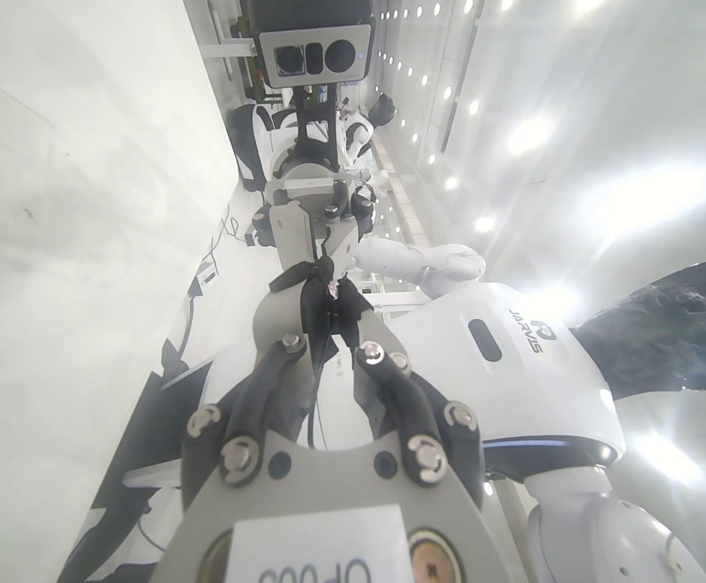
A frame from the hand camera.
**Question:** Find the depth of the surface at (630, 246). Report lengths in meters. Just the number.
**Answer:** 2.39

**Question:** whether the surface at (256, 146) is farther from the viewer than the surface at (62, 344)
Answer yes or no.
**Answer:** yes

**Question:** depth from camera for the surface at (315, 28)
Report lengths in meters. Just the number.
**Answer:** 0.13

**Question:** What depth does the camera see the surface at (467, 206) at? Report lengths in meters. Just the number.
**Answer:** 4.48

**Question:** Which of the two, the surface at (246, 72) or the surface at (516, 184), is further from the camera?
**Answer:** surface at (516, 184)

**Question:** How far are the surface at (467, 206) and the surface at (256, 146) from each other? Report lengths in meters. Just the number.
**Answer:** 3.92

